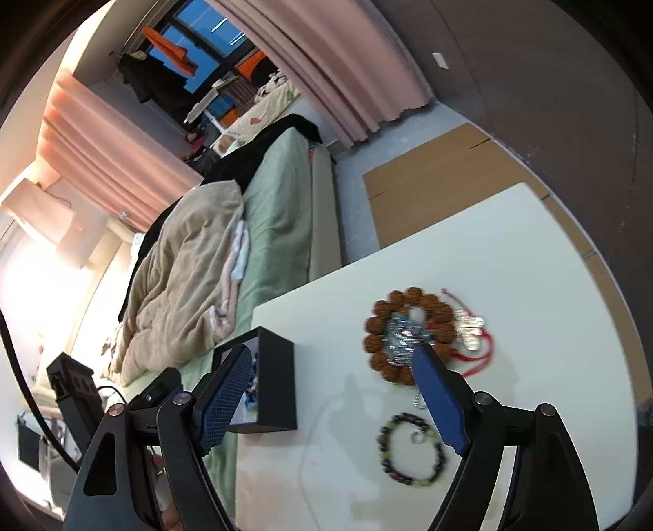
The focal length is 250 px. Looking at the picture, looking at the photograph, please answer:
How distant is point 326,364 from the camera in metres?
0.27

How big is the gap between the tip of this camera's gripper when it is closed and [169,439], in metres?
0.09

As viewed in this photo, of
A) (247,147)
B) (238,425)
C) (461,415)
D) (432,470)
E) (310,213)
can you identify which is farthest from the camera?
(247,147)

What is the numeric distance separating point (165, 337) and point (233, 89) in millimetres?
2292

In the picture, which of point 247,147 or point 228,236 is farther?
point 247,147

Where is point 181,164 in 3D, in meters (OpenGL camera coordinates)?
(-1.127, 0.882, -1.511)

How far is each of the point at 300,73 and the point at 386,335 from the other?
1.49 m

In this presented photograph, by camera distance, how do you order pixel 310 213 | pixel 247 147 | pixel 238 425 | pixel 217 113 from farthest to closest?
pixel 217 113
pixel 247 147
pixel 310 213
pixel 238 425

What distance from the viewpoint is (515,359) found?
154 mm

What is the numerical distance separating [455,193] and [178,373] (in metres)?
0.98

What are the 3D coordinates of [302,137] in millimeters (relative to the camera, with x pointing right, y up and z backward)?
(-141, 724, -1123)

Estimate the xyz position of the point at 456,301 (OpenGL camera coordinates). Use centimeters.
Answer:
(11.9, -1.9, -21.5)

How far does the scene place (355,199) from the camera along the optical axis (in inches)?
47.73

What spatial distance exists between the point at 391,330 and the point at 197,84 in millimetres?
2763

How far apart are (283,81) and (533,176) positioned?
145.1cm

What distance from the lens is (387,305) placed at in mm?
236

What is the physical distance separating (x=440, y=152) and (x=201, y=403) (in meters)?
1.26

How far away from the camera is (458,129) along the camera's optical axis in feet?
3.25

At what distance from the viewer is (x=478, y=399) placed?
0.222 feet

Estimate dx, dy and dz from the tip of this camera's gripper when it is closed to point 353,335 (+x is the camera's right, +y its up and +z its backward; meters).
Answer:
(0.024, -0.023, -0.142)

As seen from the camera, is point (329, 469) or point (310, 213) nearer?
point (329, 469)

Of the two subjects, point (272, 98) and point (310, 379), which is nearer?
point (310, 379)

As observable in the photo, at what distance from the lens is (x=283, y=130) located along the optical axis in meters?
1.08

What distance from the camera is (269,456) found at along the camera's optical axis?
0.24m

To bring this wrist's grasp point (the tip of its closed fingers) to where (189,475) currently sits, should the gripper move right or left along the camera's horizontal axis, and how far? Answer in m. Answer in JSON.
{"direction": "left", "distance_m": 0.035}

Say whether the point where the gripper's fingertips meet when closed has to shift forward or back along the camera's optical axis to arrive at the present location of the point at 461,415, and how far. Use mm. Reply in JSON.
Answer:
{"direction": "back", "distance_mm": 66}

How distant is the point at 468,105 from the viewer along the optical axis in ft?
2.81
